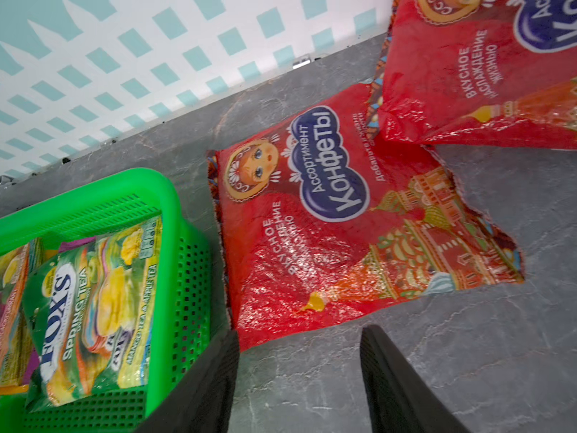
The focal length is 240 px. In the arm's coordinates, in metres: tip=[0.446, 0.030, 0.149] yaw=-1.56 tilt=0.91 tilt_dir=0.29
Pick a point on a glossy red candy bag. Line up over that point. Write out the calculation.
Glossy red candy bag: at (351, 230)
Spot straight below the gripper: (351, 333)
Gap right in the image ≈ 0.013 m
Gap up in the image ≈ 0.074 m
Image right, in the arm's axes = (cos(yaw), sin(yaw)) = (cos(-1.56), sin(-1.56)) = (0.011, -1.000)
Image up, in the arm's axes = (-sin(yaw), cos(yaw)) = (1.000, 0.011)
Move = gap right × image right + gap up × image up = 0.013 × (0.011, -1.000) + 0.074 × (1.000, 0.011) = (0.074, -0.012) m
New position = tip + move = (0.446, 0.030) + (0.074, -0.012) = (0.520, 0.018) m
Length of the move = √(0.074² + (-0.012)²) = 0.075 m
Lined up already (within 0.02 m)? 0.075 ≥ 0.02, so no
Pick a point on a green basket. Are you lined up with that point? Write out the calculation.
Green basket: at (132, 196)
Spot straight below the gripper: (351, 333)
Gap right in the image ≈ -0.197 m
Gap up in the image ≈ 0.115 m
Image right, in the arm's axes = (cos(yaw), sin(yaw)) = (cos(-1.56), sin(-1.56)) = (0.011, -1.000)
Image up, in the arm's axes = (-sin(yaw), cos(yaw)) = (1.000, 0.011)
Move = gap right × image right + gap up × image up = -0.197 × (0.011, -1.000) + 0.115 × (1.000, 0.011) = (0.113, 0.198) m
New position = tip + move = (0.446, 0.030) + (0.113, 0.198) = (0.559, 0.228) m
Length of the move = √(0.113² + 0.198²) = 0.228 m
Lined up (within 0.02 m)? 0.228 ≥ 0.02, so no
